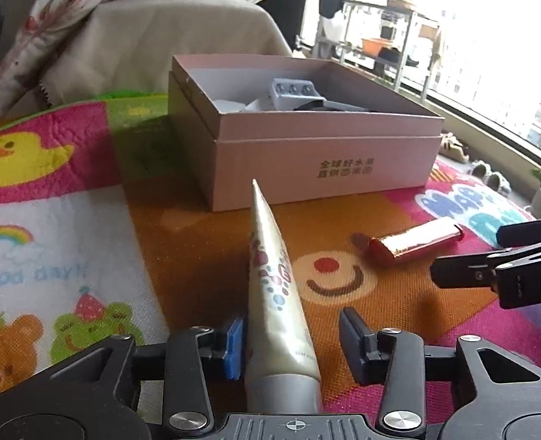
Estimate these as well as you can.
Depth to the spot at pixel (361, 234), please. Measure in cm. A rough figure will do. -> 24 cm.
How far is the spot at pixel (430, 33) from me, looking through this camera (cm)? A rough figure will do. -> 190 cm.
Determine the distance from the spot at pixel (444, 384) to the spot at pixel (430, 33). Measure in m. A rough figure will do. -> 2.34 m.
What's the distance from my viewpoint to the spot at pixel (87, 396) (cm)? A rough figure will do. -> 6 cm.
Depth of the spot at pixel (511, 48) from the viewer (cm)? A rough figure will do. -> 173 cm.
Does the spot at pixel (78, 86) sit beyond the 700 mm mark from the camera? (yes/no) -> No.
